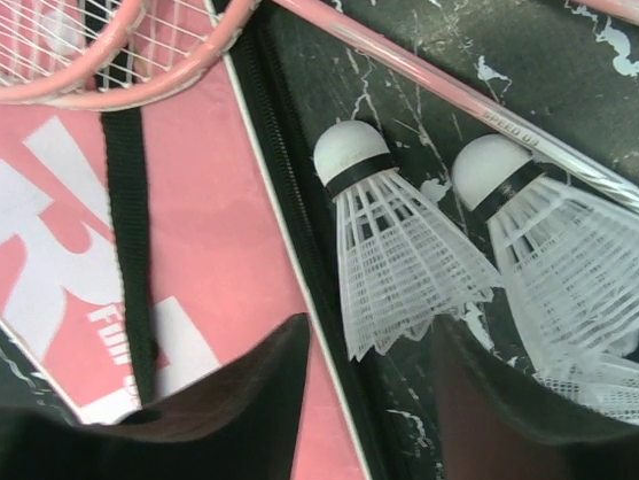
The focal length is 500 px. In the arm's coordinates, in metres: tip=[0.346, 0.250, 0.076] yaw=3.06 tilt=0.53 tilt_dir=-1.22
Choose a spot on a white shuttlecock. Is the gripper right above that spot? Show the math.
White shuttlecock: pixel (394, 252)
Going straight down, the gripper lands at: (405, 260)
Error right in the image ≈ -0.004 m
Error up in the image ≈ 0.004 m
Image right, in the arm's axes = (cos(yaw), sin(yaw)) = (cos(3.06), sin(3.06)) = (-0.997, 0.082)
Image up, in the arm's axes = (-sin(yaw), cos(yaw)) = (-0.082, -0.997)
Move = error right · image right + error up · image up = -0.004 · (-0.997, 0.082) + 0.004 · (-0.082, -0.997) = (0.004, -0.004) m
Goal = tip + move = (0.346, 0.250) + (0.004, -0.004) = (0.350, 0.246) m
Length of the move = √(0.004² + (-0.004)²) = 0.006 m
Lined up (within 0.02 m)? 0.006 < 0.02, so yes
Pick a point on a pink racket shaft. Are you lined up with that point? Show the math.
Pink racket shaft: pixel (576, 164)
Going straight down, the gripper lands at: (405, 260)
Error right in the image ≈ 0.058 m
Error up in the image ≈ 0.044 m
Image right, in the arm's axes = (cos(yaw), sin(yaw)) = (cos(3.06), sin(3.06)) = (-0.997, 0.082)
Image up, in the arm's axes = (-sin(yaw), cos(yaw)) = (-0.082, -0.997)
Move = error right · image right + error up · image up = 0.058 · (-0.997, 0.082) + 0.044 · (-0.082, -0.997) = (-0.061, -0.039) m
Goal = tip + move = (0.346, 0.250) + (-0.061, -0.039) = (0.285, 0.211) m
Length of the move = √((-0.061)² + (-0.039)²) = 0.072 m
Lined up (within 0.02 m)? 0.072 ≥ 0.02, so no
